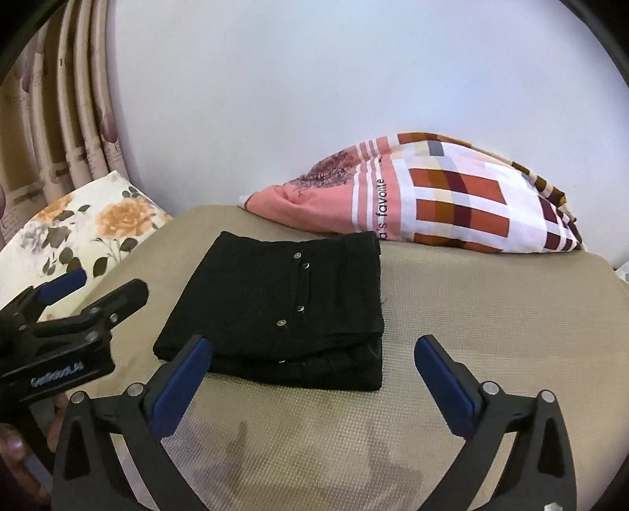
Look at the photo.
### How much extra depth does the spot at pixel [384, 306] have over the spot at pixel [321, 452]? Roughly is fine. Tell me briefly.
Approximately 13 cm.

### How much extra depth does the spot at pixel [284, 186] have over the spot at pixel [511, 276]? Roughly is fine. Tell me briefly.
Approximately 19 cm.

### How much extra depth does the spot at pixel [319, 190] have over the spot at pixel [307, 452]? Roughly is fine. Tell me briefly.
Approximately 25 cm.

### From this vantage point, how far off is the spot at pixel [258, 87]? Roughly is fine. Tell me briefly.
Looks like 47 cm.

